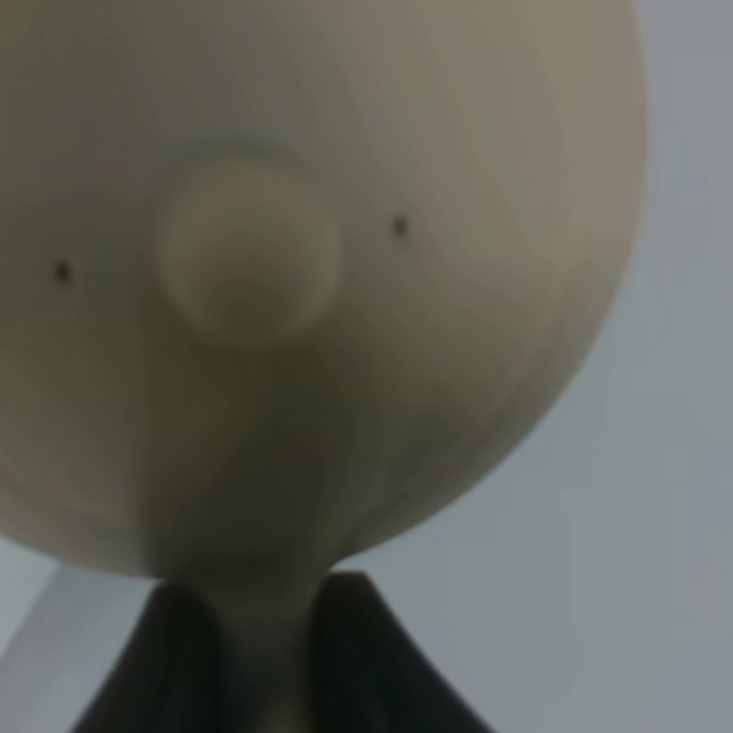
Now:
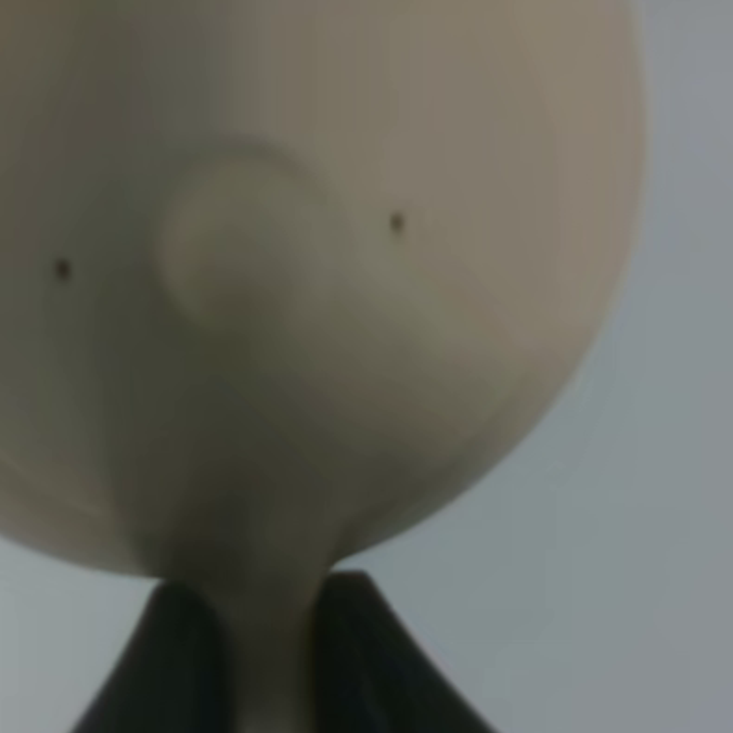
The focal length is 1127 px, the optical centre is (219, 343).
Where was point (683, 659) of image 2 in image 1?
[592, 610]
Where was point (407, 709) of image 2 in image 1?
on the gripper
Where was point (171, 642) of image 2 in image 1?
on the gripper
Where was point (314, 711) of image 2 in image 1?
on the gripper
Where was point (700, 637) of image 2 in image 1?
[612, 591]
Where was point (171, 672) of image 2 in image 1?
on the gripper
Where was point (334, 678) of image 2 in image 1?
on the gripper
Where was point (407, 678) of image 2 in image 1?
on the gripper
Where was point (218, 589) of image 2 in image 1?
on the gripper
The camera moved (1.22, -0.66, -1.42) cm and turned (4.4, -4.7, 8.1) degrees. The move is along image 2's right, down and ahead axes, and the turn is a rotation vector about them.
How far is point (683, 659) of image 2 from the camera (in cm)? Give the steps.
Same point in image 1: (592, 610)
Lens distortion: small
Without the rotation = (592, 610) rotated by (-4.4, 4.7, -8.1) degrees = (749, 648)
Disparity in x = 749 − 683 = 66 px
Pixels from centre = 749 − 219 = 530 px
Depth = (focal length × move right − pixels from centre × move ahead) ÷ disparity = (1127 × 1.22 − 530 × (-1.42)) ÷ 66 = (1374.94 − (-752.6)) ÷ 66 = 2127.54 ÷ 66 = 32.2 cm
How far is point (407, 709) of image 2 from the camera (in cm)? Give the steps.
Same point in image 1: it moves with the camera, so can't triangulate
Estimated depth ≈ 8.8 cm
